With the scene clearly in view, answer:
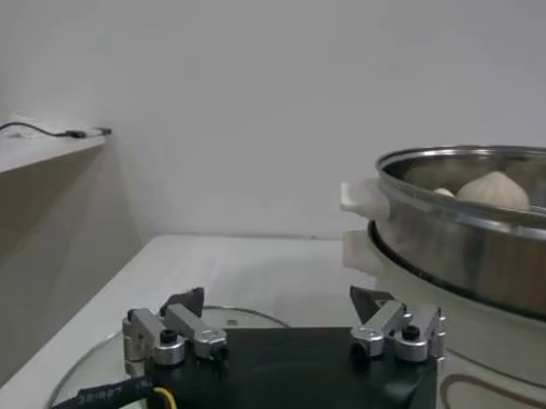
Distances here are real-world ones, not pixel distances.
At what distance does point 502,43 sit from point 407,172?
342 mm

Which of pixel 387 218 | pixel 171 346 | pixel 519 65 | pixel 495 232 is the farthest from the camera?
pixel 519 65

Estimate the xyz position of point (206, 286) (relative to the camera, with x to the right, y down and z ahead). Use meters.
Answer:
(-0.104, 0.127, 0.565)

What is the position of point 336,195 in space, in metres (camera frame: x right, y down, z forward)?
(0.121, -0.018, 0.709)

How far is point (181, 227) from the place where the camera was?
76.0 cm

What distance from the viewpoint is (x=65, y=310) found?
85.4 cm

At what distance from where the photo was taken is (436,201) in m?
0.275

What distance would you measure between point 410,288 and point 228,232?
486mm

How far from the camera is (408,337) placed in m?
0.157

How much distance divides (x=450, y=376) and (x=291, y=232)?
464 millimetres

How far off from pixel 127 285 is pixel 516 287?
0.512m

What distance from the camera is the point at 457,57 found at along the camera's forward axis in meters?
0.614

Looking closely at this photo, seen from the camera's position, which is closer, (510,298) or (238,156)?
(510,298)

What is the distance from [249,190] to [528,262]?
0.530 m

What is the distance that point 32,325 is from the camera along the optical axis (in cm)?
87.7

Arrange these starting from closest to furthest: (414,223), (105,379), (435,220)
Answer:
(435,220)
(414,223)
(105,379)

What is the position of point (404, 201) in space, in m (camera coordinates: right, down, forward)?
(0.108, -0.002, 0.307)

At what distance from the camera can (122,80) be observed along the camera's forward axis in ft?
2.233

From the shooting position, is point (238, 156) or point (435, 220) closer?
point (435, 220)

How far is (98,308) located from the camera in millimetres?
505

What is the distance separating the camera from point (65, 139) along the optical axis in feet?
2.037

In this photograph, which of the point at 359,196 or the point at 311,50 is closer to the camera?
the point at 359,196

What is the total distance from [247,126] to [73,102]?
1.144 ft
